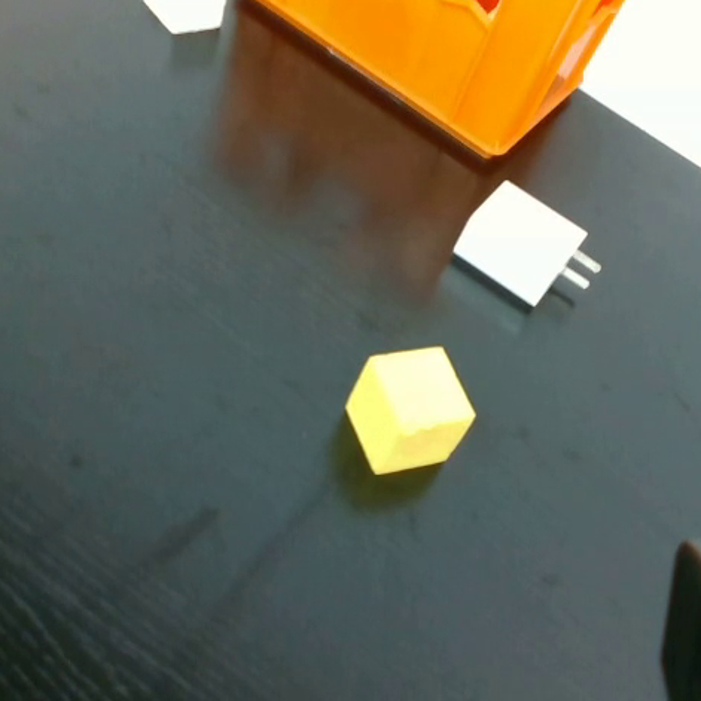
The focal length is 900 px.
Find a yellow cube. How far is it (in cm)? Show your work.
Position in the image: (410, 411)
Endpoints: (354, 432), (460, 386)
Size in pixels = √((460 − 354)² + (432 − 386)²) = 116 px
Real size ≈ 4.9 cm
Distance from the camera = focal length × real size ÷ size in pixels = 900 × 4.9 ÷ 116 = 38.0 cm
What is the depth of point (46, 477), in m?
0.329
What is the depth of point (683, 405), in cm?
46.1
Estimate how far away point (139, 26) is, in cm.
50.0
